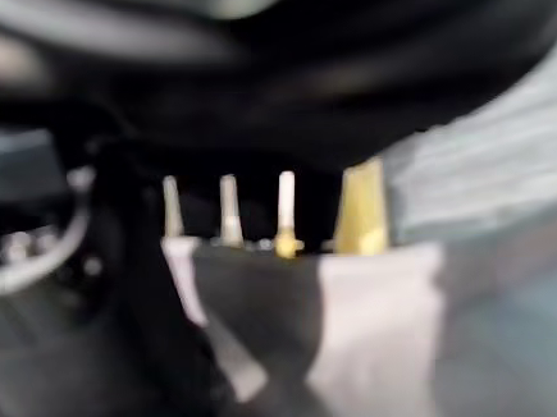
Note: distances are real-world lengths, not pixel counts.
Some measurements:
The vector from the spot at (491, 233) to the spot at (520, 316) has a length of 0.029 m.
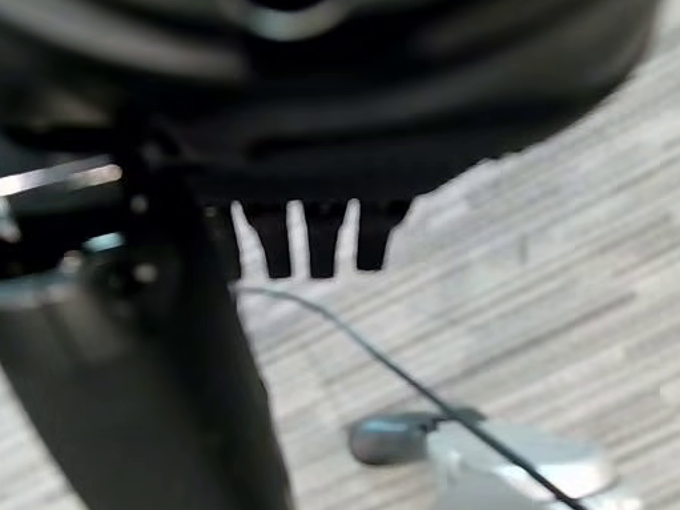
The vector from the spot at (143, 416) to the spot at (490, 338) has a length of 0.557 m.
